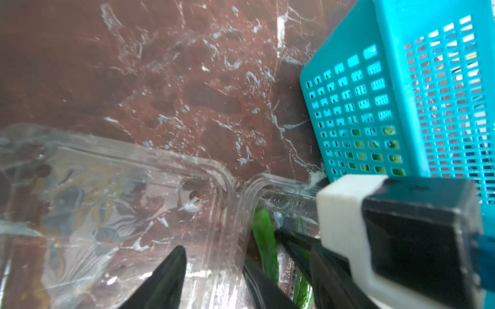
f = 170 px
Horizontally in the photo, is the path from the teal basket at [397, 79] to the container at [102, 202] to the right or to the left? Left
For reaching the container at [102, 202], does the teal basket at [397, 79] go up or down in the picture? Down
